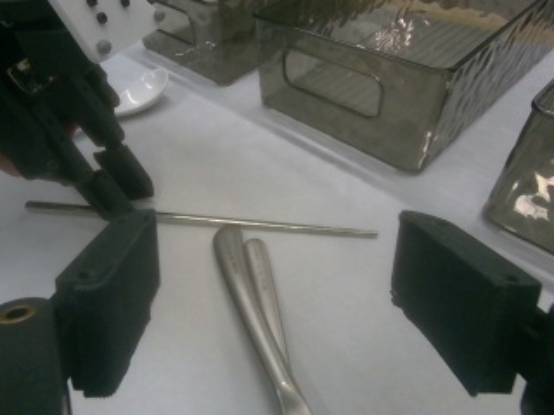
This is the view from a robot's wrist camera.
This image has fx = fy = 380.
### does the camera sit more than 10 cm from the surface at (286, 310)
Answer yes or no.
Yes

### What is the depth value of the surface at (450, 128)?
26.2 cm

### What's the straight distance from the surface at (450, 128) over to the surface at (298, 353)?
18.0 cm

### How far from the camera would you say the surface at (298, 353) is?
18.5 cm

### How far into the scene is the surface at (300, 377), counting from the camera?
17.8 cm

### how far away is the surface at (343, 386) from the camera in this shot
17.5 cm

